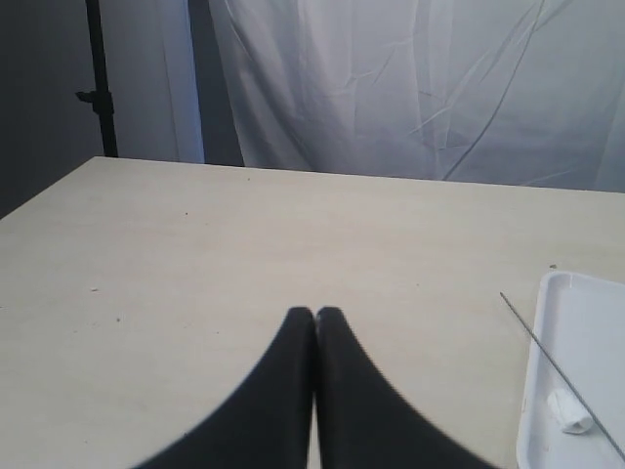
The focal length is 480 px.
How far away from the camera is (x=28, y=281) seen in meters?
0.459

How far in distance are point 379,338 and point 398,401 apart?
335 mm

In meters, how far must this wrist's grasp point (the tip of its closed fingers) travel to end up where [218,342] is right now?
0.293

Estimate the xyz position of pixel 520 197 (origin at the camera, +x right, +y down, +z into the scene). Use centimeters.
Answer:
(27.9, -2.0, 64.3)

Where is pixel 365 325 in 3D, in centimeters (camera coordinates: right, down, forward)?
(4.7, 9.8, 41.4)

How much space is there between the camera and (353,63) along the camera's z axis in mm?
778

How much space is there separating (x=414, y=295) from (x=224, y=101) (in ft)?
2.127

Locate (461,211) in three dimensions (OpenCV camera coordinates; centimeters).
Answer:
(18.8, -0.1, 60.3)

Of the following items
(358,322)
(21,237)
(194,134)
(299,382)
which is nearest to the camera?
(299,382)

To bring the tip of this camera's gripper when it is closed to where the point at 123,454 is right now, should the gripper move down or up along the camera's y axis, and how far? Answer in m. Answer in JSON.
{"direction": "down", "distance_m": 0.120}

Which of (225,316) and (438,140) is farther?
(438,140)

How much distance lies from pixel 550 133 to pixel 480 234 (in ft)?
1.076

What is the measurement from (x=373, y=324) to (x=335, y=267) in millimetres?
90

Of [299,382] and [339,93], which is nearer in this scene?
[299,382]

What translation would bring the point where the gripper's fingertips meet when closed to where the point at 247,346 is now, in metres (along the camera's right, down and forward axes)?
(-0.053, 0.076, 0.269)

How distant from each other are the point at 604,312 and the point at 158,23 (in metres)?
0.844

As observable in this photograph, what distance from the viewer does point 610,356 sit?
15.15 inches

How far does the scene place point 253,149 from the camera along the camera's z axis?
3.218ft

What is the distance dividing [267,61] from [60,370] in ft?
2.009

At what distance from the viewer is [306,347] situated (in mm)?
94

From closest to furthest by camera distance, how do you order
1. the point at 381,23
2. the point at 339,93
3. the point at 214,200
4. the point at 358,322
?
the point at 358,322 → the point at 214,200 → the point at 381,23 → the point at 339,93

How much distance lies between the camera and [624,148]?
2.530 ft

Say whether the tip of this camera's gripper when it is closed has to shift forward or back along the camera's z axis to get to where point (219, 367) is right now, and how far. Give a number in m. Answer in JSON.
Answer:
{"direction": "forward", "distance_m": 0.249}

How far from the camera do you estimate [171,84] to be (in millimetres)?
965

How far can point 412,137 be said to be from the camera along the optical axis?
0.811 meters

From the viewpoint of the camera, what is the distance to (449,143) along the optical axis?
806 mm

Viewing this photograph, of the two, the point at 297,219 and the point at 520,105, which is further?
the point at 520,105
